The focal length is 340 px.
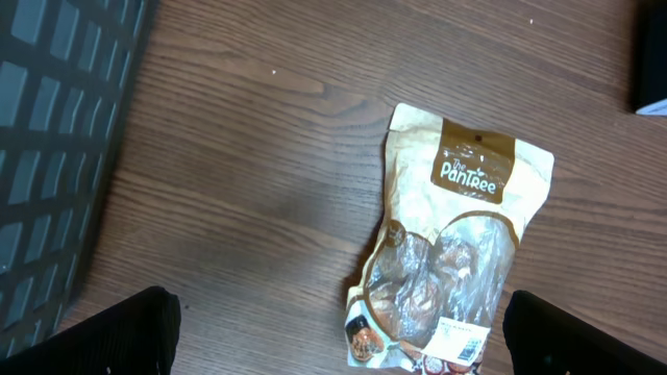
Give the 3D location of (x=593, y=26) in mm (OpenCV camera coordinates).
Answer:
(244, -152, 315)

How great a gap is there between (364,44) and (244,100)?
11.5 centimetres

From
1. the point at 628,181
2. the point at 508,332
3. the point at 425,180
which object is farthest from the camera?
the point at 628,181

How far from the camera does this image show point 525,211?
0.299 meters

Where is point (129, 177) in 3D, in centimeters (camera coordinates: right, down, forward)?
(-17.1, -0.9, 28.1)

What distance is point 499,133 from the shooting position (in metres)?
0.307

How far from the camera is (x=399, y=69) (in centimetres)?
29.9

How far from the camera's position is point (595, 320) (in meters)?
0.333

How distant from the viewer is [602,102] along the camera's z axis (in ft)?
1.052

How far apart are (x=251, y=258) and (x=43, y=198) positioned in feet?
0.503

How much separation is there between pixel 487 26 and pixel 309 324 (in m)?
0.314

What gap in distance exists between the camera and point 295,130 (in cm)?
29.3

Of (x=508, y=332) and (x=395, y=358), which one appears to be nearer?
(x=508, y=332)

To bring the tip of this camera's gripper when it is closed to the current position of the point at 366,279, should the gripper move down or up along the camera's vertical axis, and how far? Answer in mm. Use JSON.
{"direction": "down", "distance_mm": 43}

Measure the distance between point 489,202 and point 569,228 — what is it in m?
0.104

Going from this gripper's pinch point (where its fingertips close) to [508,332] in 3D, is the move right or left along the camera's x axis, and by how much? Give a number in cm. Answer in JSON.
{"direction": "right", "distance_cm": 5.0}

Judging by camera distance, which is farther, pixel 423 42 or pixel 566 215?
pixel 566 215

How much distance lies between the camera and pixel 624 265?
1.091 ft

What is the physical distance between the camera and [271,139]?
0.291 metres

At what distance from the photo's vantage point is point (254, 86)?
288mm

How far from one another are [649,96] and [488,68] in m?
0.148

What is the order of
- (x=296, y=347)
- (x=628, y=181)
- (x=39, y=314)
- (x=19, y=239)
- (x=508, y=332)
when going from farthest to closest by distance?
(x=628, y=181)
(x=296, y=347)
(x=39, y=314)
(x=19, y=239)
(x=508, y=332)

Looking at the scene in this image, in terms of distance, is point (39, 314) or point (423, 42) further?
point (423, 42)

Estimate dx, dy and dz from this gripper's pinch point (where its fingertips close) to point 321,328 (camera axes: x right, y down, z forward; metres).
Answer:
(-0.011, 0.094, 0.210)

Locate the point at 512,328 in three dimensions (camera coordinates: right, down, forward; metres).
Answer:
(0.049, 0.039, 0.092)

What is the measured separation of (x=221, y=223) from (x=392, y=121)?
173 mm

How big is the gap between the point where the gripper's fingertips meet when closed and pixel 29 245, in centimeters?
18.3
